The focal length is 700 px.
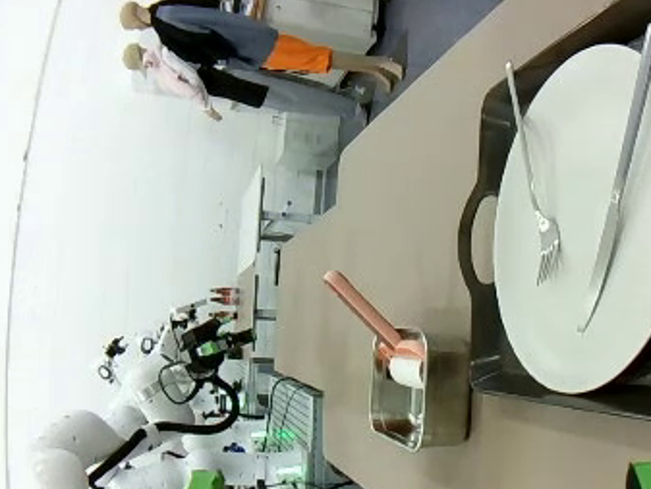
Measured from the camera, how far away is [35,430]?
5.116 m

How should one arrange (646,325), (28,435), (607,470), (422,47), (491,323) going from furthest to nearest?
(28,435), (422,47), (491,323), (607,470), (646,325)

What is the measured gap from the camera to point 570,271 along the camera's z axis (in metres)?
0.509

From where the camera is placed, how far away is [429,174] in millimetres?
885

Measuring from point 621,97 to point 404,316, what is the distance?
511mm

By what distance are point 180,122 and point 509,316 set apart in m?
5.442

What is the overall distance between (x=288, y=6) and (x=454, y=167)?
13.228 feet

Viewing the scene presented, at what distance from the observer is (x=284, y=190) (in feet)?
19.526

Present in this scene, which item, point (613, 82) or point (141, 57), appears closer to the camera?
point (613, 82)

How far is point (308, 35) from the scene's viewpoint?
456.0 centimetres

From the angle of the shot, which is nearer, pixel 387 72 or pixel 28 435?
pixel 387 72

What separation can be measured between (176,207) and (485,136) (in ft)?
17.104

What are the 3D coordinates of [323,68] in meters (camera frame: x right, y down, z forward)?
(-0.030, -1.035, 4.062)

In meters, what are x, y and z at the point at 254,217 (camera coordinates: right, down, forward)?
(-0.504, -0.191, 4.907)

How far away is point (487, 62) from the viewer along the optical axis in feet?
2.450

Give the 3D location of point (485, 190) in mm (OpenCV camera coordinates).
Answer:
(153, -53, 661)

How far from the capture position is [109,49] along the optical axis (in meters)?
5.613

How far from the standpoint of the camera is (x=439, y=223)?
828mm

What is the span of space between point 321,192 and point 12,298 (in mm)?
2733

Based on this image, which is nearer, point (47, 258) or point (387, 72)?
point (387, 72)

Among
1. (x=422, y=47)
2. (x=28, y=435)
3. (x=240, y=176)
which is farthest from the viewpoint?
(x=240, y=176)

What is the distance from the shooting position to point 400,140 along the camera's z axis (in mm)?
1020

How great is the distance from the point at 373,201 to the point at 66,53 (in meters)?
5.185
